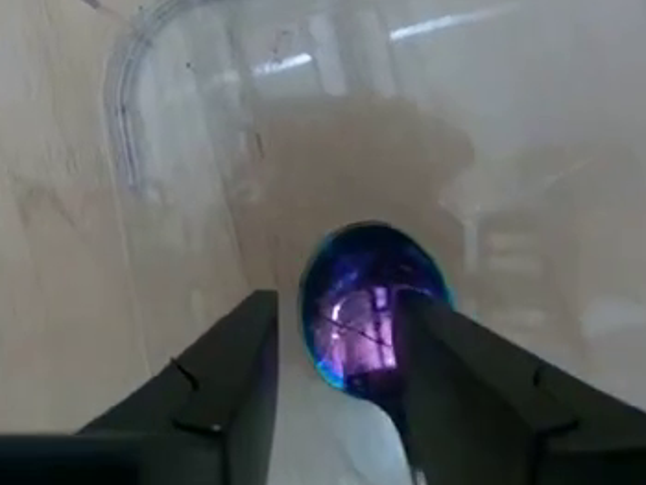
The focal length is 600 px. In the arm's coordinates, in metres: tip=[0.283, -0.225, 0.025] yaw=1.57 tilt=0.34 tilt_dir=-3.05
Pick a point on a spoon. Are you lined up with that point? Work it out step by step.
Spoon: pixel (364, 318)
Spot straight below the gripper: (332, 305)
Gap right in the image: about 0.006 m
Gap up in the image: about -0.002 m
Image right, in the arm's axes = (cos(yaw), sin(yaw)) = (cos(1.57), sin(1.57)) = (0.001, 1.000)
Image up, in the arm's axes = (-sin(yaw), cos(yaw)) = (-1.000, 0.001)
Move = gap right * image right + gap up * image up = 0.006 * (0.001, 1.000) + (-0.002) * (-1.000, 0.001) = (0.002, 0.006) m
Target = tip + move = (0.283, -0.225) + (0.002, 0.006) = (0.285, -0.219) m
Length of the move = sqrt(0.002^2 + 0.006^2) = 0.006 m
Lined up (within 0.02 m)? 0.006 < 0.02, so yes
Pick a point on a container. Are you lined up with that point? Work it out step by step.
Container: pixel (569, 117)
Spot straight below the gripper: (332, 305)
Gap right in the image: about 0.049 m
Gap up in the image: about 0.038 m
Image right, in the arm's axes = (cos(yaw), sin(yaw)) = (cos(1.57), sin(1.57)) = (0.001, 1.000)
Image up, in the arm's axes = (-sin(yaw), cos(yaw)) = (-1.000, 0.001)
Move = gap right * image right + gap up * image up = 0.049 * (0.001, 1.000) + 0.038 * (-1.000, 0.001) = (-0.038, 0.049) m
Target = tip + move = (0.283, -0.225) + (-0.038, 0.049) = (0.245, -0.176) m
Length of the move = sqrt((-0.038)^2 + 0.049^2) = 0.062 m
Lined up (within 0.02 m)? 0.062 >= 0.02, so no
